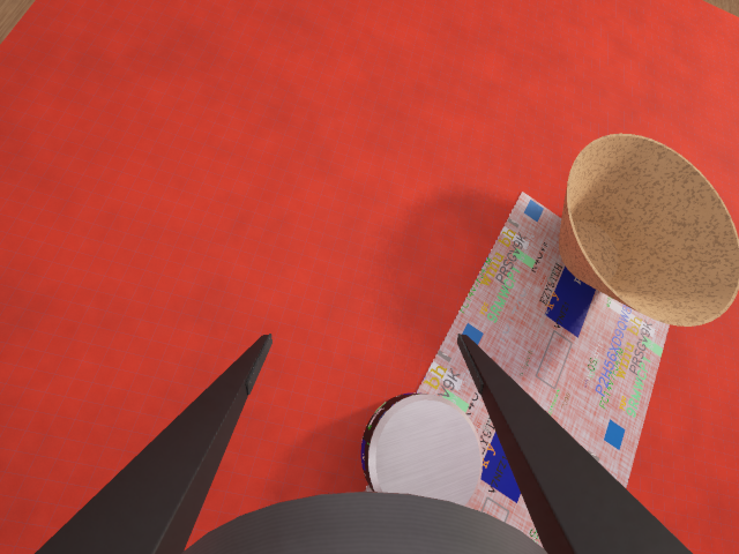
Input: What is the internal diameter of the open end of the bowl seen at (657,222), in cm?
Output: 17.2
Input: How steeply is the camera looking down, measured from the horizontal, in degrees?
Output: 70
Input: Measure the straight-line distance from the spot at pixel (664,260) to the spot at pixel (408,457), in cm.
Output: 31.5
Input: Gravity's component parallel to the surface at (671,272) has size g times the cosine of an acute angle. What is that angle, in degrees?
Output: 36
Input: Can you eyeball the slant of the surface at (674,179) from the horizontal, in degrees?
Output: 55
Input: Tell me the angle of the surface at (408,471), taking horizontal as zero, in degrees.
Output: 0
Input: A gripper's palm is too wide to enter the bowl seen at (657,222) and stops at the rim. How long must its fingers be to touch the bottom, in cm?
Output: 7.1
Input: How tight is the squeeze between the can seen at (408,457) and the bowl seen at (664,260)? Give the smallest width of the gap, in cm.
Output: 14.5
